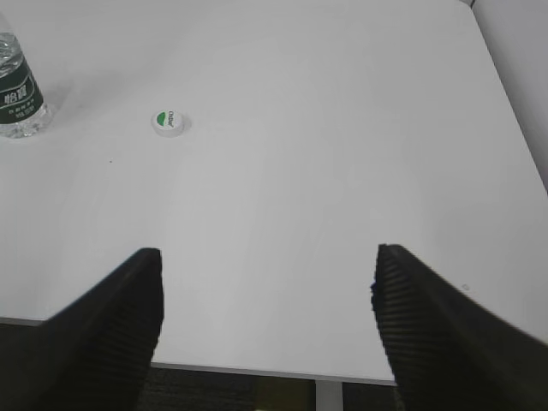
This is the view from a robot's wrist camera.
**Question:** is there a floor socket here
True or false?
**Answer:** False

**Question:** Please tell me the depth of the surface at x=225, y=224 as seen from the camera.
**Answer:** 408 millimetres

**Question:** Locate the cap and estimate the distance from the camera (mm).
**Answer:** x=169, y=122, 462 millimetres

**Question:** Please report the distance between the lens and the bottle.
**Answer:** 402 millimetres

